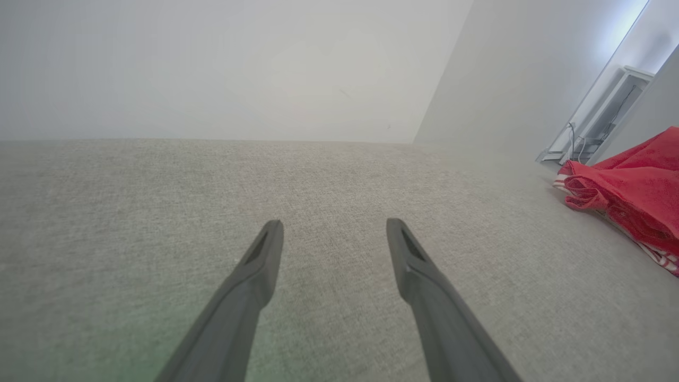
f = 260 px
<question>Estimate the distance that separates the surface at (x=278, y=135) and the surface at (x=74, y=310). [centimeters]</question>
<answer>roughly 43.5 centimeters</answer>
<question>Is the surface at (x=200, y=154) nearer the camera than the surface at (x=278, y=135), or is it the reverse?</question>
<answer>the surface at (x=200, y=154)</answer>
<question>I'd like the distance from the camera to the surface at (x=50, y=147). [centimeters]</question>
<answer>roughly 17.5 centimeters</answer>
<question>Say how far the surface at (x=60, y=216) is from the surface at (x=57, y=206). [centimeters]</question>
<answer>roughly 1.0 centimeters</answer>
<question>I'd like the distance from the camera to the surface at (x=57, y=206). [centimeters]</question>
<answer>roughly 13.2 centimeters</answer>
